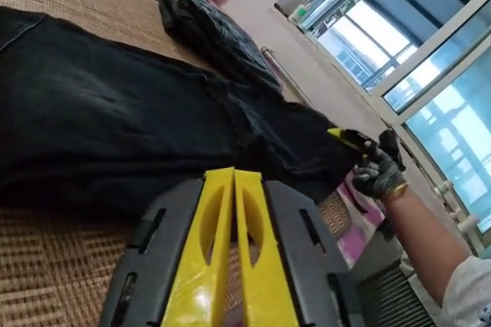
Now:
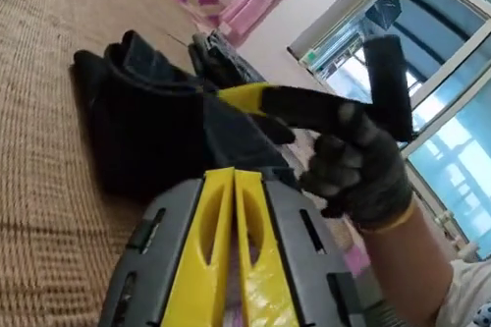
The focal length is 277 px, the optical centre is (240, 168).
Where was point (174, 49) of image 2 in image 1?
[140, 4]
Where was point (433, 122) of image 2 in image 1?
[429, 88]
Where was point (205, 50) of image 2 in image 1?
[175, 1]
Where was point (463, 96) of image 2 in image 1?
[461, 62]
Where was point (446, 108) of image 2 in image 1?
[443, 74]
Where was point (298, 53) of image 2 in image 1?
[286, 10]
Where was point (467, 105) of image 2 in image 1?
[466, 72]
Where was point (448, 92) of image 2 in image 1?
[445, 57]
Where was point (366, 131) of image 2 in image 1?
moved
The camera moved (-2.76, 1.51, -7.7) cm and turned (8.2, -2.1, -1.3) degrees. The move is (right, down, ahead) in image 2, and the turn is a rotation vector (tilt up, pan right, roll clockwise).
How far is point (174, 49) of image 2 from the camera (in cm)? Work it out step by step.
In image 1: (140, 4)
Lens distortion: too large to triangulate
Depth ≈ 70.5 cm
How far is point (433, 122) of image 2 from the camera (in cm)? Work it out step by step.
In image 1: (429, 88)
Lens distortion: too large to triangulate
Depth ≈ 147.7 cm
